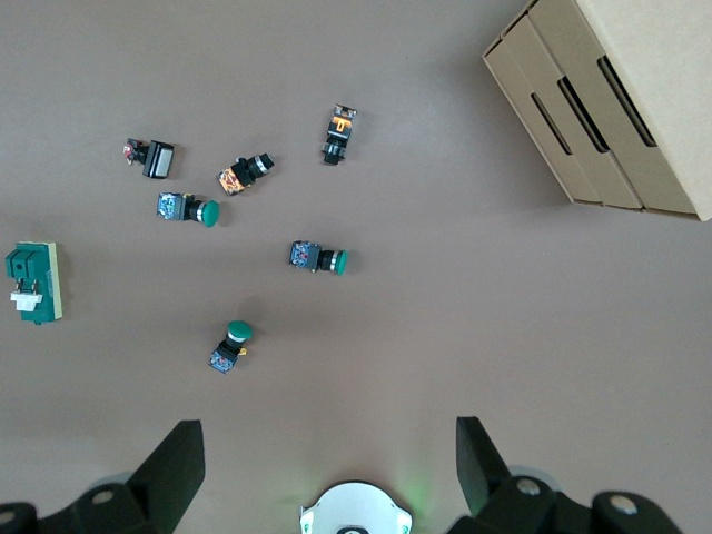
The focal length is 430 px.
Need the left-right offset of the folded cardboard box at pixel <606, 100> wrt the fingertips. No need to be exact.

Maybe 24 cm to the right.

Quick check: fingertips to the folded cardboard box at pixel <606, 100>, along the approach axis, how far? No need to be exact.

The folded cardboard box at pixel <606, 100>: 24 cm.

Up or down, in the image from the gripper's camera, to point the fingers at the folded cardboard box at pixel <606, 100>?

Direction: up.

